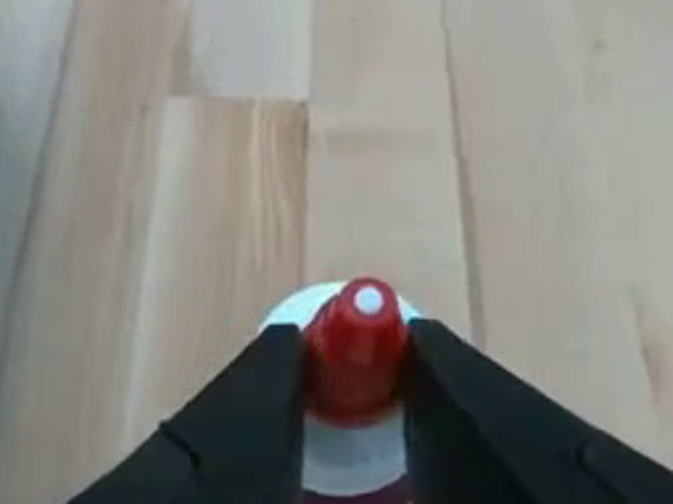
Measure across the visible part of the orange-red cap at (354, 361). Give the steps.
Actual span: about 1.7 cm
Opposite edges: (354, 281), (354, 423)
Span in the image = 423 - 281 = 142 px
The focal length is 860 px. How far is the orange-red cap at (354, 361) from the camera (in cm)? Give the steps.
Distance = focal length * actual span / span in the image = 860 * 1.7 / 142 = 10.3 cm
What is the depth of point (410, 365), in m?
0.10
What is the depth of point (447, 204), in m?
0.24
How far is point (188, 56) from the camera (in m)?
0.27
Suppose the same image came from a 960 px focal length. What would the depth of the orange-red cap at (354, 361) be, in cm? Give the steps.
Distance = focal length * actual span / span in the image = 960 * 1.7 / 142 = 11.5 cm
